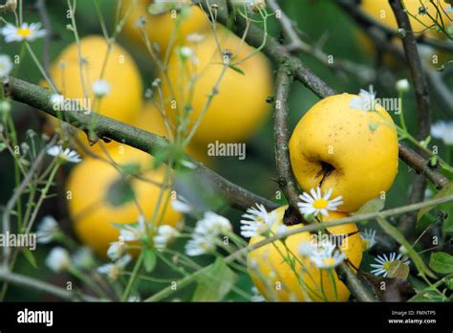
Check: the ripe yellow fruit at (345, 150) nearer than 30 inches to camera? yes
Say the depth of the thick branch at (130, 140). 21.1 inches
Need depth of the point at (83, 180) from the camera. 24.7 inches
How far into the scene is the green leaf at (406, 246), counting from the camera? 18.6 inches
